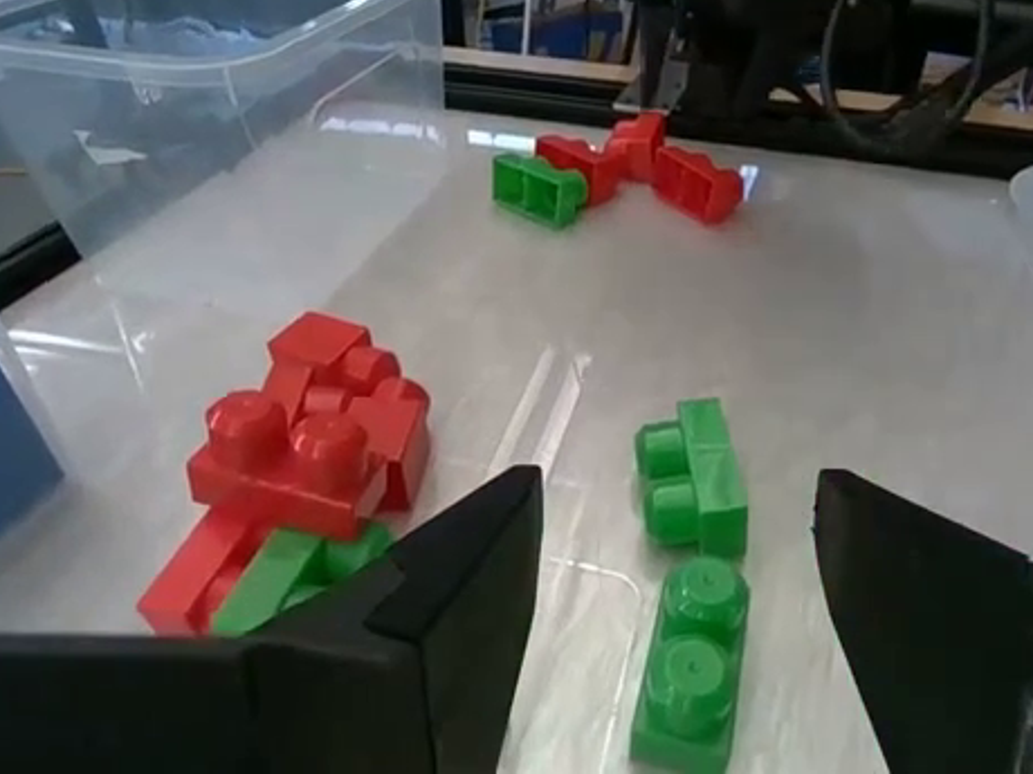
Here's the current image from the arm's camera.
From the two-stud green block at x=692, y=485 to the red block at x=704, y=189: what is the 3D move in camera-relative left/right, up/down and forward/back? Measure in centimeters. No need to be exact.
Right: 4 cm, up: 18 cm and forward: 22 cm.
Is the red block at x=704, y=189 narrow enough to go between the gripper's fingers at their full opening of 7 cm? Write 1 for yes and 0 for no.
1
